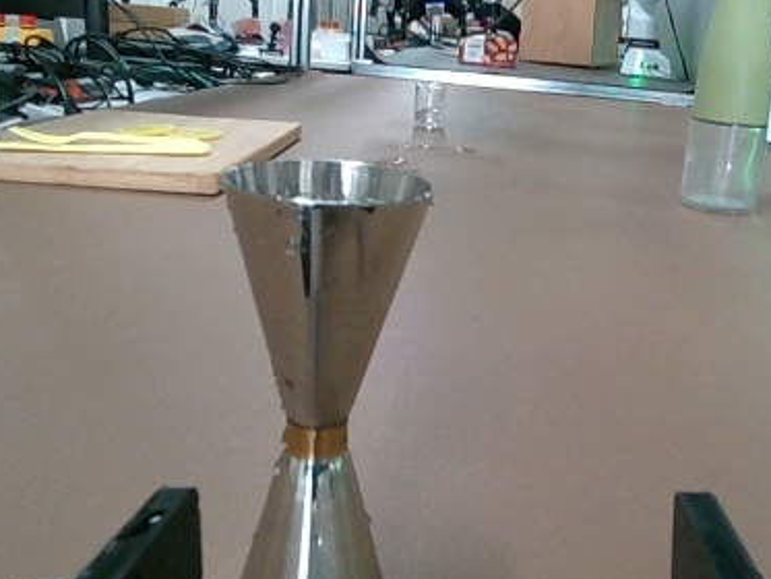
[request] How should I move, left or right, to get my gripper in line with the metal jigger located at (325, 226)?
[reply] left
